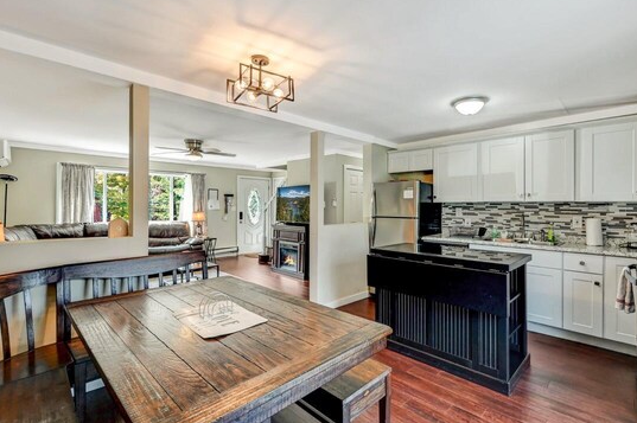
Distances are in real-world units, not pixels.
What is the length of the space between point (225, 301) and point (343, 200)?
4532 millimetres

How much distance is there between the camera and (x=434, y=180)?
178 inches

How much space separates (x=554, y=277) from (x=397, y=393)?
2092 millimetres

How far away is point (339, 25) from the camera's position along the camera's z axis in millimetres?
1864

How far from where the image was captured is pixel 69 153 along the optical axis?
6.56 metres

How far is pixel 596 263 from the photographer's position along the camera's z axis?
2.90m

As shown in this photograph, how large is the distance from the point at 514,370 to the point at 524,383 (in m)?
0.13

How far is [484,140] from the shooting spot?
13.2 feet

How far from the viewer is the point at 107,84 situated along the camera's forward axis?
2.68m

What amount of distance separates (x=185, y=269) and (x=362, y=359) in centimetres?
278

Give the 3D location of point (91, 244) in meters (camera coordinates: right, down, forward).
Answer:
(-1.57, 0.23, 2.41)

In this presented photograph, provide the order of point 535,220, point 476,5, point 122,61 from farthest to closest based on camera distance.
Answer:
point 535,220 > point 122,61 > point 476,5

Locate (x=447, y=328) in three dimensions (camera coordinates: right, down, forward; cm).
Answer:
(106, 96, 261)

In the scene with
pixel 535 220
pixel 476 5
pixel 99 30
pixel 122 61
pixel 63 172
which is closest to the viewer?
pixel 476 5

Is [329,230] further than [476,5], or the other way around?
[329,230]

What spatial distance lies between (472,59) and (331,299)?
10.3ft

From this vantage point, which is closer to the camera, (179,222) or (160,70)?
(160,70)

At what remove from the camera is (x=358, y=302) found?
14.9ft

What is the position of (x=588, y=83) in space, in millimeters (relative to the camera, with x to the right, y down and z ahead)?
(2253, -1065, 2548)

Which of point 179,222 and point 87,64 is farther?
point 179,222

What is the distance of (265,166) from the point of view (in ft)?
28.0

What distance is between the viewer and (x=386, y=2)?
1636 mm

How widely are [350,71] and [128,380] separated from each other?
2.31 metres
